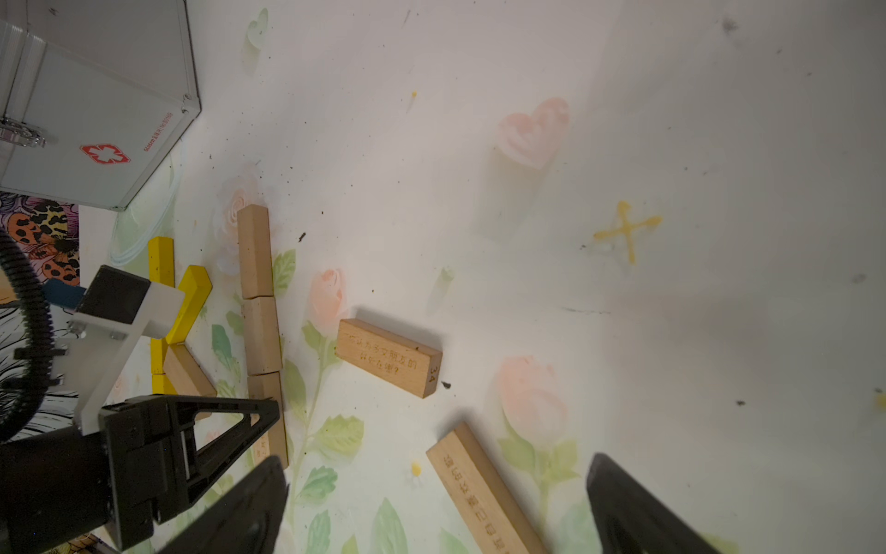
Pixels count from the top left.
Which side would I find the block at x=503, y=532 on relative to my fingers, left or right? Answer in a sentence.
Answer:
To line up with the block at x=503, y=532, the gripper must shift right.
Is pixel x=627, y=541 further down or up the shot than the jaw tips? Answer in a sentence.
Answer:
Pixel x=627, y=541 is further down in the shot.
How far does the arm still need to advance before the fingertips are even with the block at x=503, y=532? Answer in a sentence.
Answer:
The gripper's remaining advance to be level with the block at x=503, y=532 is 26 mm.
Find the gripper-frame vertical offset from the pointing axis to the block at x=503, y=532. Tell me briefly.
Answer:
It's 83 mm down in the gripper's frame.
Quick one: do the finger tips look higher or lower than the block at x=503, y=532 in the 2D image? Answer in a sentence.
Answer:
In the 2D image, the finger tips appear higher than the block at x=503, y=532.
